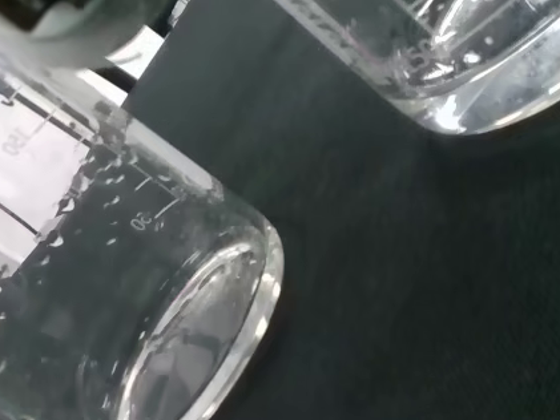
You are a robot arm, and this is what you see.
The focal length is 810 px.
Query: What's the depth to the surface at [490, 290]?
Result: about 11.1 cm
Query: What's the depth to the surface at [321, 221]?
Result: about 16.8 cm
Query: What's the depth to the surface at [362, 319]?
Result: about 13.2 cm
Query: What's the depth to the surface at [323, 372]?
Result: about 13.1 cm
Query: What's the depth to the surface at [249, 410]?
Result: about 14.3 cm
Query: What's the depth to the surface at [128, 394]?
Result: about 15.5 cm
